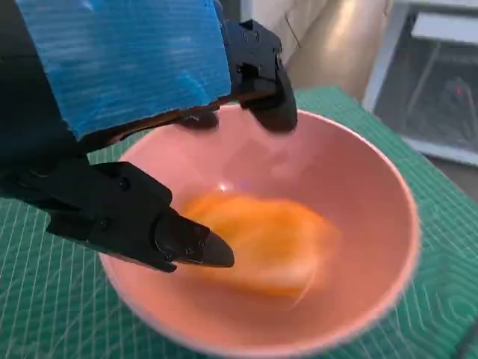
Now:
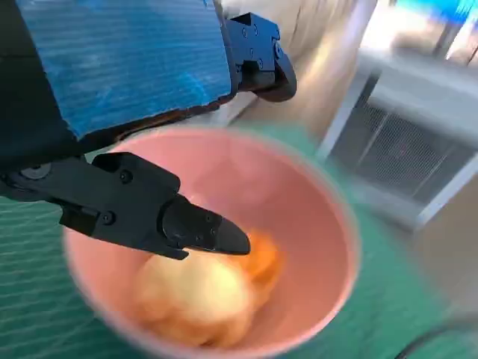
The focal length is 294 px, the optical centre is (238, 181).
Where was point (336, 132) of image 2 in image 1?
[378, 83]
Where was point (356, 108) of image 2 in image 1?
[398, 52]
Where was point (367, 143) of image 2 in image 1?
[416, 88]
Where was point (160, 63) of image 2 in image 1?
on the gripper
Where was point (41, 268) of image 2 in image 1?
hidden
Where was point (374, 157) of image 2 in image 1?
[427, 102]
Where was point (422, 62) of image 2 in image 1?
out of view
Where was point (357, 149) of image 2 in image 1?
[405, 97]
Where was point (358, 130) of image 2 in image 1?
[403, 76]
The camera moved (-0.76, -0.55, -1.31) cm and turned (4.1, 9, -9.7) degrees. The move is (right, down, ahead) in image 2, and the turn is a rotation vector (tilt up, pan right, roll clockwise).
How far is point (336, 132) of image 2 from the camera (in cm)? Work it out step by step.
Match in image 1: (378, 83)
Lens distortion: small
Corrected for the turn = (378, 83) rotated by (-4.1, -9, 9.7) degrees = (335, 130)
Shift in y = 130 - 132 = -2 px, too small to triangulate
Depth by eye ≈ 114.6 cm
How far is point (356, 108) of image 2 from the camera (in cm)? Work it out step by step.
Match in image 1: (398, 52)
Lens distortion: small
Corrected for the turn = (398, 52) rotated by (-4.1, -9, 9.7) degrees = (355, 107)
Shift in x = 355 - 356 = -1 px, too small to triangulate
Depth by eye ≈ 105.0 cm
